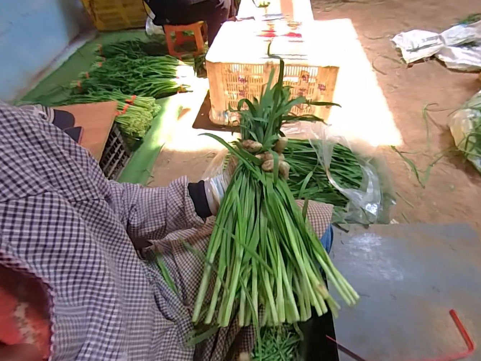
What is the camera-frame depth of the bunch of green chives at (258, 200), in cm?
38.0
